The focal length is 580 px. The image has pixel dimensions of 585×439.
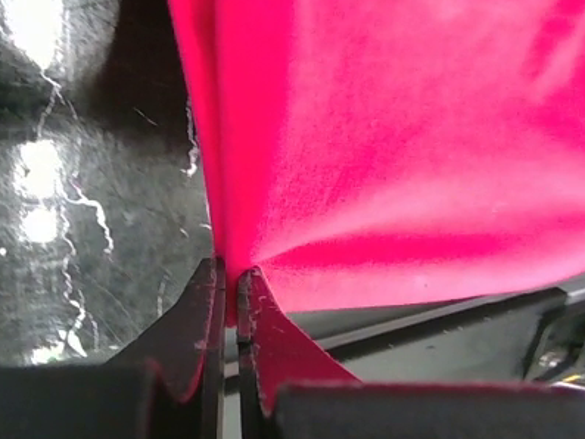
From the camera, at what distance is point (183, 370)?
0.078m

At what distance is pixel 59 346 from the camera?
0.219 metres

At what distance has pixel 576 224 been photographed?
286 millimetres

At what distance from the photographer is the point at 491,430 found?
33mm

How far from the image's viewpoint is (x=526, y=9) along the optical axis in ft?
0.890

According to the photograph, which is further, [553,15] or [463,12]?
[553,15]

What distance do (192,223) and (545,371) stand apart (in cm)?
34.8

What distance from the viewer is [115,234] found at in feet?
0.694

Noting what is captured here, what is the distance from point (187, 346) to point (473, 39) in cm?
21.9

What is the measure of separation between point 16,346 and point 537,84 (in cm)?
25.8

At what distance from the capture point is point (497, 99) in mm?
272

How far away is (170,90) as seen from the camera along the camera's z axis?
20.0 cm

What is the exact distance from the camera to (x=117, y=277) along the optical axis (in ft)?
0.722

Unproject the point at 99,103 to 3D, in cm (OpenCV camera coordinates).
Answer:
(-6.5, -3.9, 18.8)

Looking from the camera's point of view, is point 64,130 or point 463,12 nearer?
point 64,130

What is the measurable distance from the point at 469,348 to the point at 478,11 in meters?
0.227

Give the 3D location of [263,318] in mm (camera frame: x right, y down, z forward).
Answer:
(-5, 18, 104)

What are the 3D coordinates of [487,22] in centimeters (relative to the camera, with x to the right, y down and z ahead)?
(8.6, -8.7, 25.9)

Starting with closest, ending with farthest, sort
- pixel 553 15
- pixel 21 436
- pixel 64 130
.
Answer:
pixel 21 436, pixel 64 130, pixel 553 15

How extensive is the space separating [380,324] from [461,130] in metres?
0.129

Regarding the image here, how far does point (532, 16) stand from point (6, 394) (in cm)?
29.3

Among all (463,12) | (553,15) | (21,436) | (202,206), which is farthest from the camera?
(553,15)

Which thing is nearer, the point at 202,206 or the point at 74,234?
the point at 74,234
